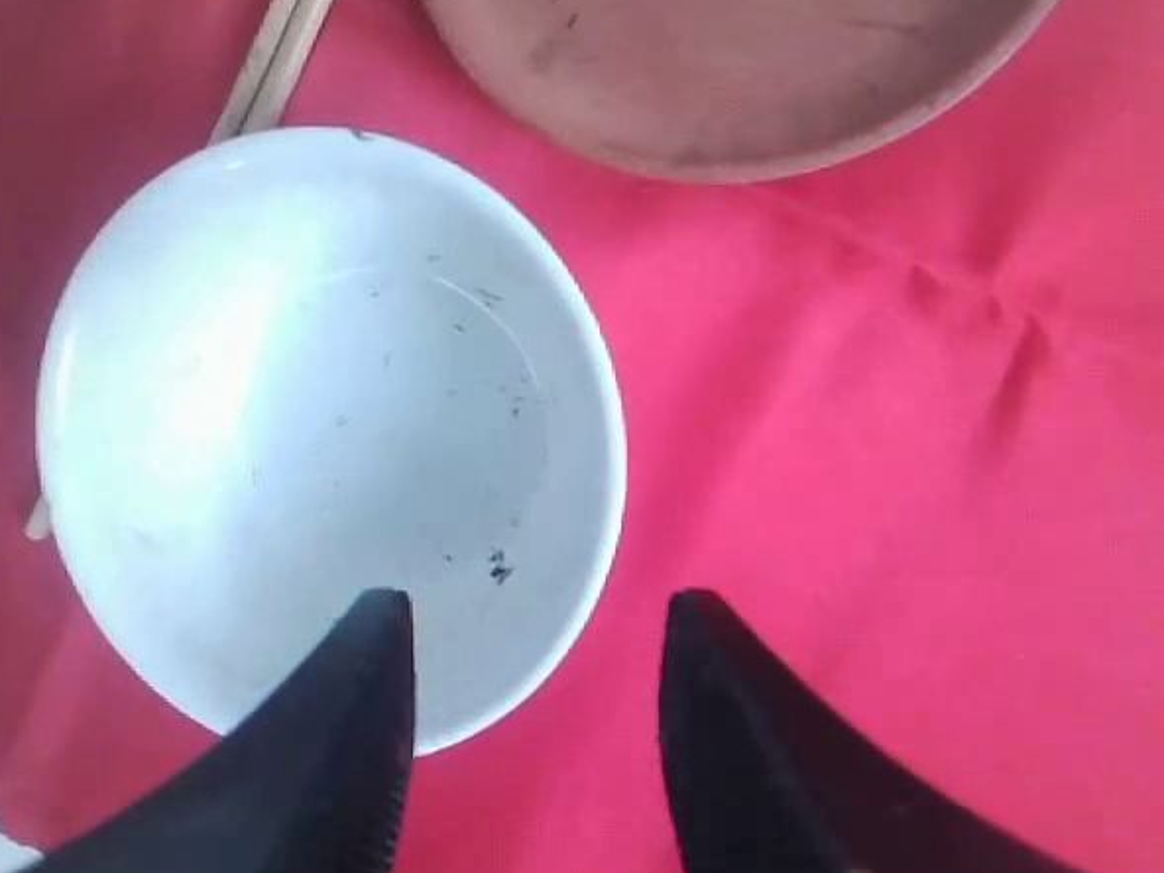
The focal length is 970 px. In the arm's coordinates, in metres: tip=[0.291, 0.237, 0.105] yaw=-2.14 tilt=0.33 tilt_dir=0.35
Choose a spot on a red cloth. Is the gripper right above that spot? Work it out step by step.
Red cloth: pixel (893, 374)
Where the gripper would land: (622, 523)
Gap right in the image ≈ 0.051 m
Gap up in the image ≈ 0.022 m
Image right, in the arm's axes = (cos(yaw), sin(yaw)) = (cos(-2.14), sin(-2.14)) = (-0.539, -0.842)
Image up, in the arm's axes = (-sin(yaw), cos(yaw)) = (0.842, -0.539)
Move = gap right * image right + gap up * image up = 0.051 * (-0.539, -0.842) + 0.022 * (0.842, -0.539) = (-0.009, -0.055) m
Target = tip + move = (0.291, 0.237) + (-0.009, -0.055) = (0.282, 0.182) m
Length of the move = sqrt((-0.009)^2 + (-0.055)^2) = 0.056 m
Lined up (within 0.02 m)? 0.056 >= 0.02, so no
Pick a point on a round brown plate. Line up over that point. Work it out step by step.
Round brown plate: pixel (722, 69)
Where the gripper would land: (622, 523)
Gap right in the image ≈ 0.011 m
Gap up in the image ≈ 0.087 m
Image right, in the arm's axes = (cos(yaw), sin(yaw)) = (cos(-2.14), sin(-2.14)) = (-0.539, -0.842)
Image up, in the arm's axes = (-sin(yaw), cos(yaw)) = (0.842, -0.539)
Move = gap right * image right + gap up * image up = 0.011 * (-0.539, -0.842) + 0.087 * (0.842, -0.539) = (0.067, -0.056) m
Target = tip + move = (0.291, 0.237) + (0.067, -0.056) = (0.358, 0.181) m
Length of the move = sqrt(0.067^2 + (-0.056)^2) = 0.087 m
Already lined up (within 0.02 m)? 0.087 >= 0.02, so no
